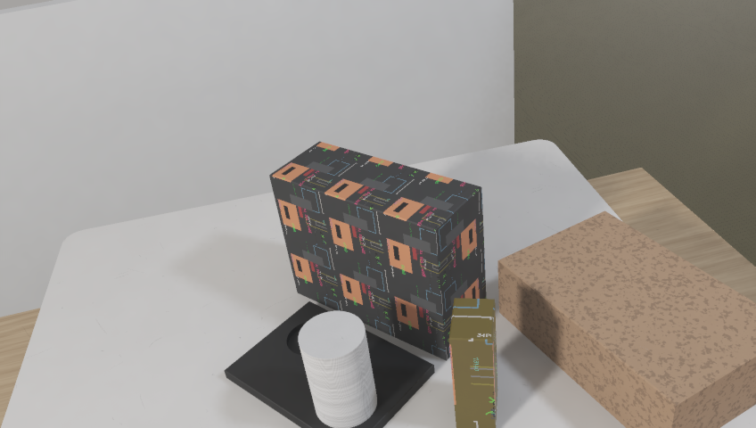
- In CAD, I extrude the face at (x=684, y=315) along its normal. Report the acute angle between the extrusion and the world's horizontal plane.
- Around 90 degrees
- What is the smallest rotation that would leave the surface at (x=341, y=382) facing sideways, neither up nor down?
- Around 0 degrees
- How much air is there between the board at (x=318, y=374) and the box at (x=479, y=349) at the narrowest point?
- Around 0.023 meters
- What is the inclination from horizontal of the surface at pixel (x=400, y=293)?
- Around 90 degrees
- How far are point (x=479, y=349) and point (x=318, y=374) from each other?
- Around 0.098 meters
